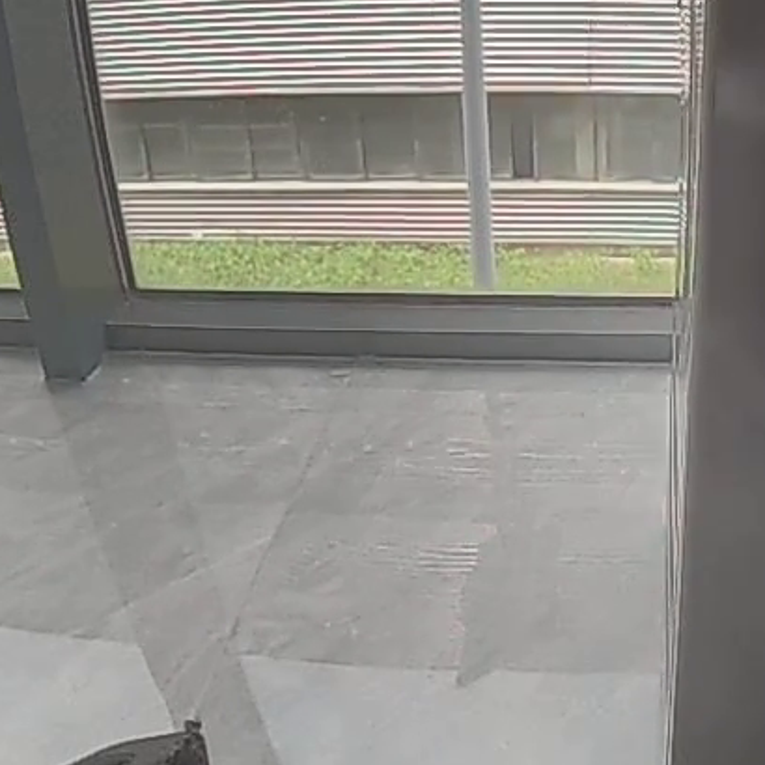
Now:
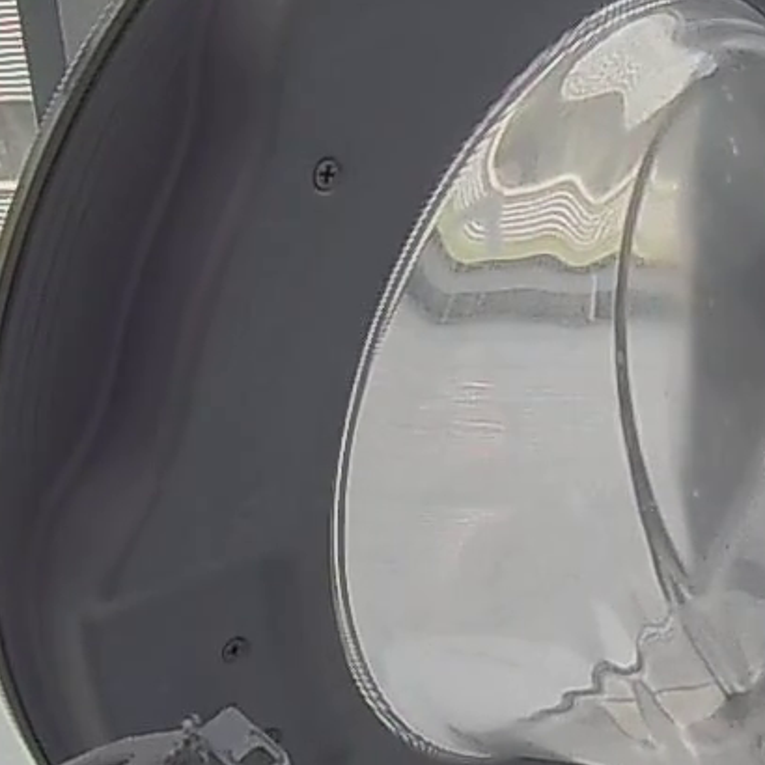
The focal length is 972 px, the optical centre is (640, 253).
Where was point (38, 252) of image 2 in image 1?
moved
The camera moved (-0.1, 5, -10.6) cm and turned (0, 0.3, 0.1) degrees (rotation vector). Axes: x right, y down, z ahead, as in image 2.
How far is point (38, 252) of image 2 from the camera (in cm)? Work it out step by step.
In image 1: it moved, so can't triangulate
Depth by eye ≈ 18.1 cm
